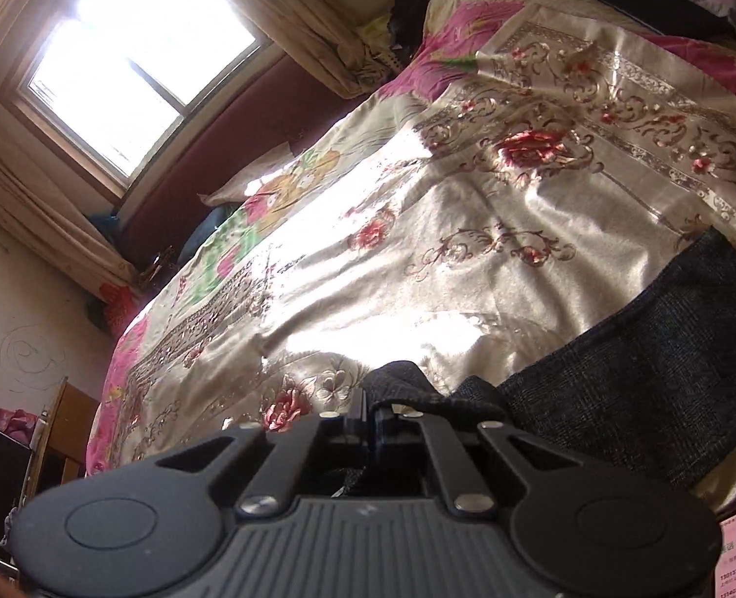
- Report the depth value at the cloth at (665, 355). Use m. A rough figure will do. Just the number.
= 0.20
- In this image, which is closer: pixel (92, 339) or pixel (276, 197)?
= pixel (276, 197)
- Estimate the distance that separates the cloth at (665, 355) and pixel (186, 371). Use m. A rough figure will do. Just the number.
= 0.73
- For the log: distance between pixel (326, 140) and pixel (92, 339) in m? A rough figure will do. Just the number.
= 2.17
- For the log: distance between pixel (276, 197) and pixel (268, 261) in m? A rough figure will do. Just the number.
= 0.32
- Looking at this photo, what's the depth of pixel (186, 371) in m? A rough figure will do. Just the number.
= 0.64
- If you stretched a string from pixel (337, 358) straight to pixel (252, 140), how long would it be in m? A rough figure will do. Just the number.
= 1.77
